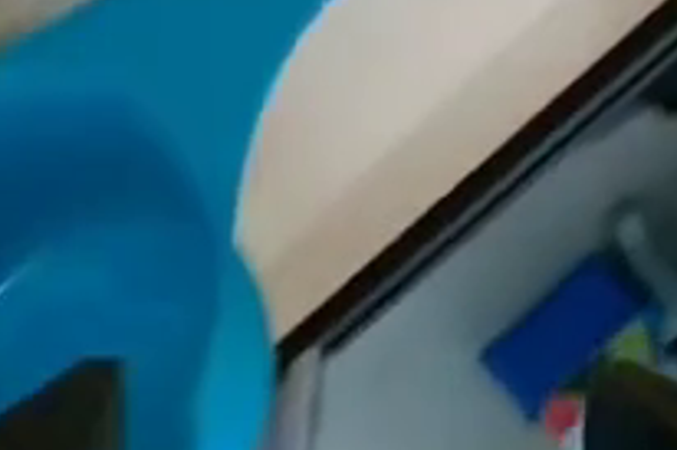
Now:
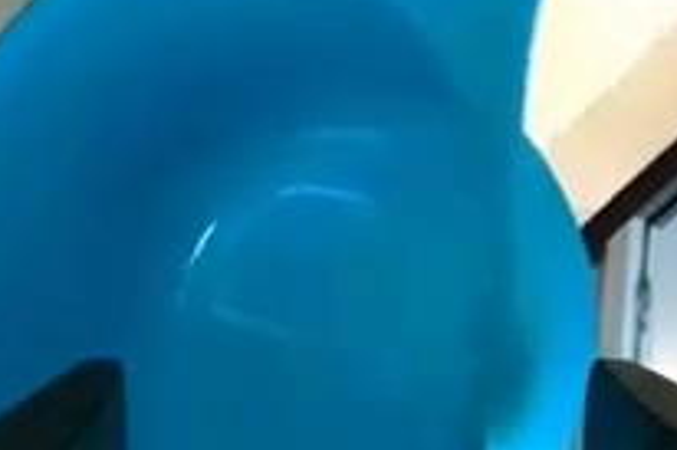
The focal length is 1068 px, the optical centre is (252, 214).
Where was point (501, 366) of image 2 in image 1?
[220, 392]
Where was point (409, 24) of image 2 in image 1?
[171, 154]
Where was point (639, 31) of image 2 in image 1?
[328, 188]
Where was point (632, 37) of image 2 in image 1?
[323, 192]
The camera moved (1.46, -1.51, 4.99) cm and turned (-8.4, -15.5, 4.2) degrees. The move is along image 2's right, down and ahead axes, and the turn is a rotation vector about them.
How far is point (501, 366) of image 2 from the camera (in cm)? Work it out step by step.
Same point in image 1: (220, 392)
Lens distortion: small
Without the rotation = (220, 392) rotated by (8.4, 15.5, -4.2) degrees = (520, 227)
Disparity in y = 227 - 366 = -139 px
Pixels from centre = 227 - 214 = 13 px
Depth = (focal length * move down - pixels from centre * move ahead) / disparity = (1068 * (-1.51) - 13 * 4.99) / (-139) = (-1612.68 - 64.87) / (-139) = -1677.55 / (-139) = 12.1 cm
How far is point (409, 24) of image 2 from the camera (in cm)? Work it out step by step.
Same point in image 1: (171, 154)
Lens distortion: small
Without the rotation = (171, 154) rotated by (8.4, 15.5, -4.2) degrees = (454, -13)
Disparity in x = 454 - 409 = 45 px
Pixels from centre = 454 - 252 = 202 px
Depth = (focal length * move right - pixels from centre * move ahead) / disparity = (1068 * 1.46 - 202 * 4.99) / 45 = (1559.28 - 1007.98) / 45 = 551.3 / 45 = 12.3 cm
